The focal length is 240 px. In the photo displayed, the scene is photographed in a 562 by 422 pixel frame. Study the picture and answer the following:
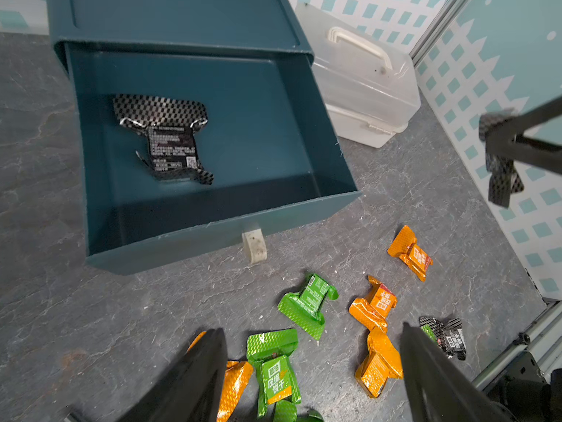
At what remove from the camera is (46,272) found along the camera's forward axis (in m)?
0.31

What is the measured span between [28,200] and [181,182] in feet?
0.80

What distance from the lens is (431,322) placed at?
39.1 centimetres

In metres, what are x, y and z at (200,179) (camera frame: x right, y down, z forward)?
(-0.066, -0.025, 0.217)

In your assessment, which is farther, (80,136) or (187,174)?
(187,174)

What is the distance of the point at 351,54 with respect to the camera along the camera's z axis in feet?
1.31

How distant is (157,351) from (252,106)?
283mm

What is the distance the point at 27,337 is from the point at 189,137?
26.4cm

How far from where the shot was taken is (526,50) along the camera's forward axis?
483 mm

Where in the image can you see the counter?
(13, 297)

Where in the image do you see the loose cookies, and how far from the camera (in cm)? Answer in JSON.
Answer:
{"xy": [308, 301], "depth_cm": 34.7}

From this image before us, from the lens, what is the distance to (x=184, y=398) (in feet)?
0.24

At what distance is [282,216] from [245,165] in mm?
81

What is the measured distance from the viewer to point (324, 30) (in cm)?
40.4

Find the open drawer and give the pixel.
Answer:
(221, 218)

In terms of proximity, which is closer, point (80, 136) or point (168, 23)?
point (80, 136)

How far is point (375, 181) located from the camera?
1.597 feet

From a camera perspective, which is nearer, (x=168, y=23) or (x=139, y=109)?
(x=168, y=23)

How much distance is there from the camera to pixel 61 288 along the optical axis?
1.011 ft

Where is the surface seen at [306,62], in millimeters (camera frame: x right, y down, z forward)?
(27, -138, 238)
